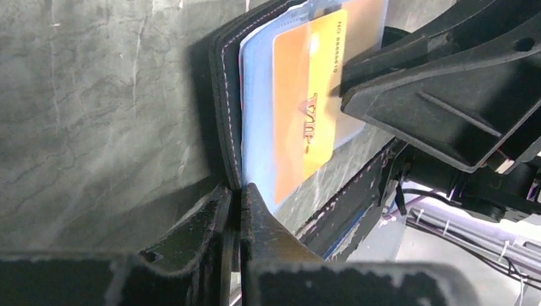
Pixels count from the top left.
**What's the range from the camera to pixel (328, 24)?
[a] 16.5 centimeters
[b] 11.3 centimeters
[c] 7.7 centimeters**
[a] 16.5 centimeters

**How far is pixel (73, 141) from where the picture was taken?
[a] 9.5 centimeters
[b] 3.0 centimeters
[c] 17.0 centimeters
[d] 5.3 centimeters**
[a] 9.5 centimeters

**Depth of pixel (194, 291) from the viewer?
[a] 7.6 centimeters
[b] 5.1 centimeters
[c] 11.3 centimeters**
[b] 5.1 centimeters

**What is the distance between the camera and pixel (332, 192)?
[a] 30.0 centimeters
[b] 61.0 centimeters**
[a] 30.0 centimeters

**Which sits in front relative to the camera, pixel (302, 97) or pixel (148, 67)?
[a] pixel (302, 97)
[b] pixel (148, 67)**
[b] pixel (148, 67)

**Work out how far pixel (335, 214) is from the camera's viewpoint.
[a] 46.4 centimeters
[b] 33.1 centimeters**
[b] 33.1 centimeters

